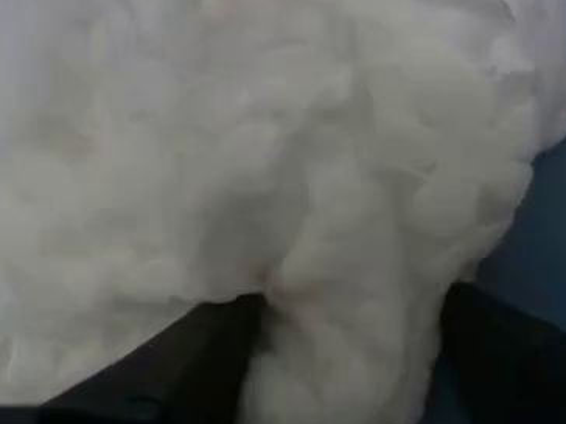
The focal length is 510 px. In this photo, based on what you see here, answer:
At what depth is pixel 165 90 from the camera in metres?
0.119

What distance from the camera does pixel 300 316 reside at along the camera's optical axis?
0.097m

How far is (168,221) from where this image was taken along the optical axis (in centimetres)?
11.1

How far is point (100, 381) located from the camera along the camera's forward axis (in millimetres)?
65

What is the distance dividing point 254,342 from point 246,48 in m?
0.063

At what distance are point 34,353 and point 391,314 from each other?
8.4 cm

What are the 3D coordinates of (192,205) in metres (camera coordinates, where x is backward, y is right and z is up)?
(-0.107, -0.019, 0.001)

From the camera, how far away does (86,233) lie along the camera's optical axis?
11.9 cm

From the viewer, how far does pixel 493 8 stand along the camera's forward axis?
0.095 metres

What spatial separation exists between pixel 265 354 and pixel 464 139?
2.28 inches

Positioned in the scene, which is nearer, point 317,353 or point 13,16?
point 317,353

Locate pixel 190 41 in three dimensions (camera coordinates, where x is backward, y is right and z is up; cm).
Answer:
(-11.8, -2.1, 3.9)

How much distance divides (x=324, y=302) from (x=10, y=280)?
0.253ft

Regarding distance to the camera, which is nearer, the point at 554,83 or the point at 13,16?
the point at 554,83

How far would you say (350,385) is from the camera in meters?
0.093

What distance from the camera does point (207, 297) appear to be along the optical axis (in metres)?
0.105

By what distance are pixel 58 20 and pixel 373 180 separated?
0.314 feet

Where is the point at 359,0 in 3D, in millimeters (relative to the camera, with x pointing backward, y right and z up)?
(-104, 16, 44)

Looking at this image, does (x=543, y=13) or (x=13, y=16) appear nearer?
(x=543, y=13)

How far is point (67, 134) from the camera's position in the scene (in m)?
0.128

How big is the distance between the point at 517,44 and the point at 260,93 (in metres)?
0.051
